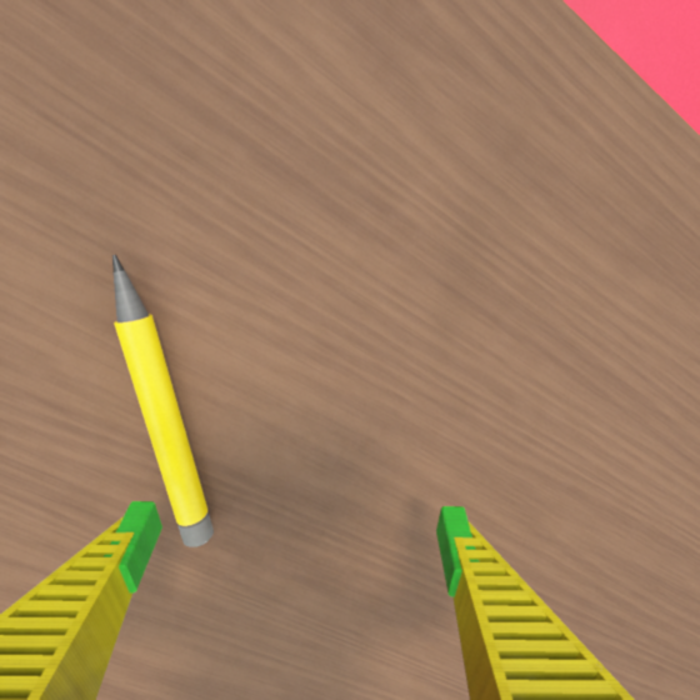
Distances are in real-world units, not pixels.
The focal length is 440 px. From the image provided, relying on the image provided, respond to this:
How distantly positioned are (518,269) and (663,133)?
55 mm

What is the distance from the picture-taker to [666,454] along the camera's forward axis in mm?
158

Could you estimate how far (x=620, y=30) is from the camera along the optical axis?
0.383 ft

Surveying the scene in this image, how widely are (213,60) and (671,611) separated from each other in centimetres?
25.6

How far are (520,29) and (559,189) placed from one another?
42mm

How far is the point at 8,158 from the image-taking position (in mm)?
107

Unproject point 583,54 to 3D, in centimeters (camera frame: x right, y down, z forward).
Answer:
(6.2, -7.9, 11.7)

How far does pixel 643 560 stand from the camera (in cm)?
17.1

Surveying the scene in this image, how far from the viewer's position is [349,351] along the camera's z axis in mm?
132

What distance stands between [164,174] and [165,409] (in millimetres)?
62

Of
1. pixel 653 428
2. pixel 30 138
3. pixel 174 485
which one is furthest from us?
pixel 653 428

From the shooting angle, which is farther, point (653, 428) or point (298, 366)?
point (653, 428)

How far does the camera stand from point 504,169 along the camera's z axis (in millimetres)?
123

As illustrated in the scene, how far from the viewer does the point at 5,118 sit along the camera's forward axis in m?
0.104

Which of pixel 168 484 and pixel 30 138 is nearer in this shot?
pixel 30 138

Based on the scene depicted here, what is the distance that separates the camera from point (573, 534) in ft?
0.535

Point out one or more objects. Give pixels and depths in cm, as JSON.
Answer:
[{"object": "pen", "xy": [160, 410], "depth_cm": 12.0}]

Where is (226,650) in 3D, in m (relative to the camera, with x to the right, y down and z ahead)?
(-0.044, 0.109, 0.158)
